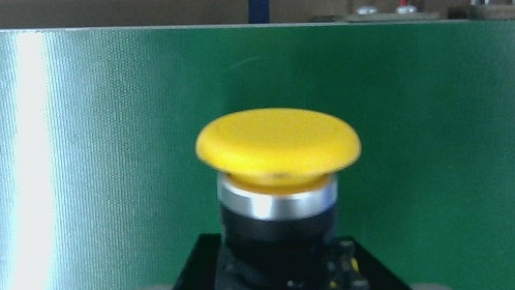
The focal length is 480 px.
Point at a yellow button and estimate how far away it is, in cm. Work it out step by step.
Pixel: (271, 148)
Opposite edges: (197, 149), (360, 149)
Span in the image = 360 - 197 = 163 px
True span ≈ 4.6 cm
Depth = focal length × true span / span in the image = 480 × 4.6 / 163 = 13.5 cm
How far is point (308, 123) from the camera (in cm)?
14.4
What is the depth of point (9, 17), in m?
0.243
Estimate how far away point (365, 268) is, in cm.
12.9
